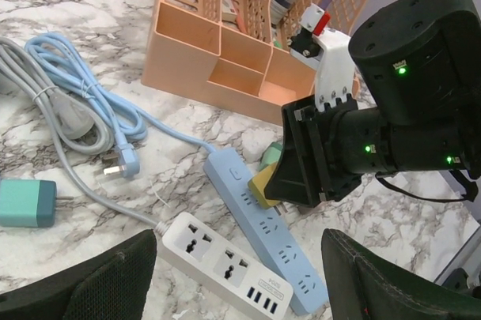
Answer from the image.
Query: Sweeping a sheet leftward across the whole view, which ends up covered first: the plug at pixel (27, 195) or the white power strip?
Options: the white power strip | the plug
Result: the white power strip
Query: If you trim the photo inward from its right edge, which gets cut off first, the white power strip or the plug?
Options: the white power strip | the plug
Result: the white power strip
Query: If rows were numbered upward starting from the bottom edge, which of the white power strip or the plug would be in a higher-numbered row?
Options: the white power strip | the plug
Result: the plug
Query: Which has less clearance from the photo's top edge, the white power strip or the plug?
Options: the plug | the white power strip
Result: the plug
